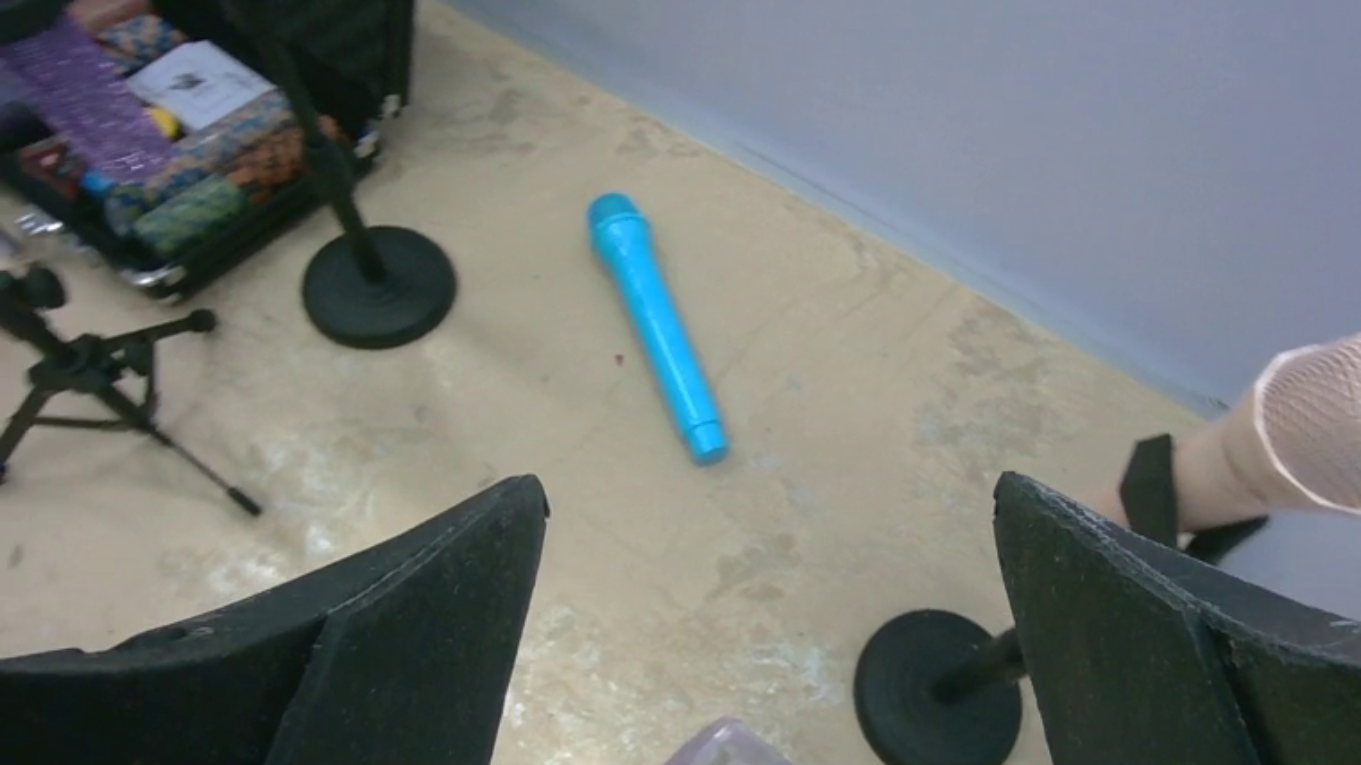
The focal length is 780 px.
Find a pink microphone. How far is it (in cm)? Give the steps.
Location: (1358, 423)
Edge pixels: (1319, 347), (1340, 510)
Span in the image = √((1340 − 1319)² + (510 − 347)²) = 164 px
Actual span ≈ 4.5 cm
Depth = focal length × actual span ÷ span in the image = 780 × 4.5 ÷ 164 = 21.4 cm
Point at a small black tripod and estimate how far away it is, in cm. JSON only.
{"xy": [81, 368], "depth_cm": 42.8}
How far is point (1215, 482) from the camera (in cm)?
25.1
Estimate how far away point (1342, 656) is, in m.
0.068
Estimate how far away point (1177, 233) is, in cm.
58.4
